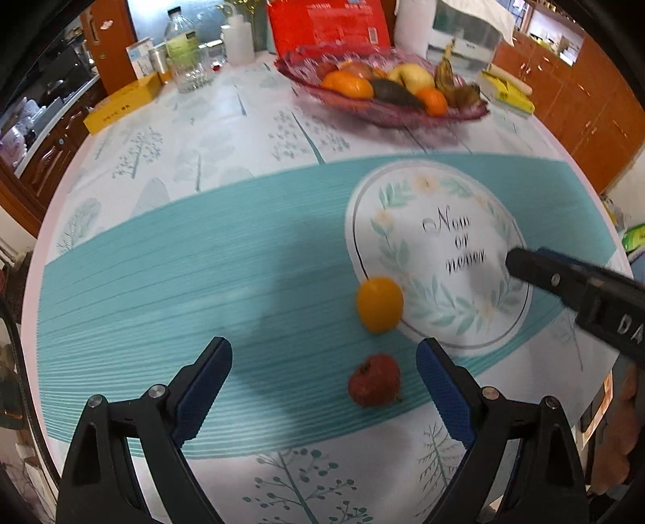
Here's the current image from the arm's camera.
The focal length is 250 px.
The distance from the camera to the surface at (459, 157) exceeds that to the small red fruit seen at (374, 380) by 12.4 cm.
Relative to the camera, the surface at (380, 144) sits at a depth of 25.1 cm.
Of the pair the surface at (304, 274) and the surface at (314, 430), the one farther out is the surface at (304, 274).
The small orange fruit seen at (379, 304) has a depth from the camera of 14.8 cm.
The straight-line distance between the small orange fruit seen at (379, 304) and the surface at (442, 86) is 30.4 cm.
